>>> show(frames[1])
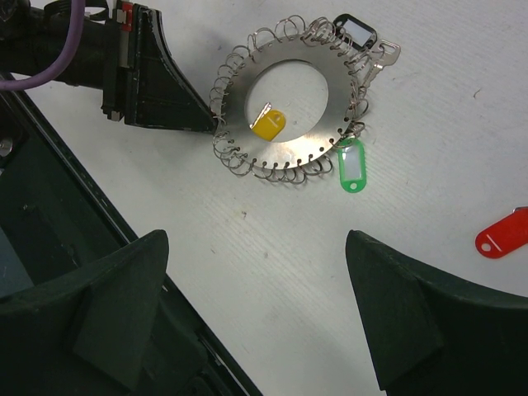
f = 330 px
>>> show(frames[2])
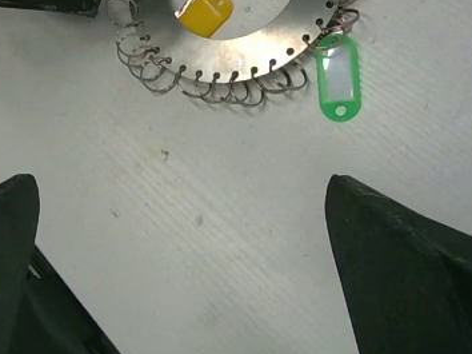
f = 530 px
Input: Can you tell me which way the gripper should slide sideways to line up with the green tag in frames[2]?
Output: Right
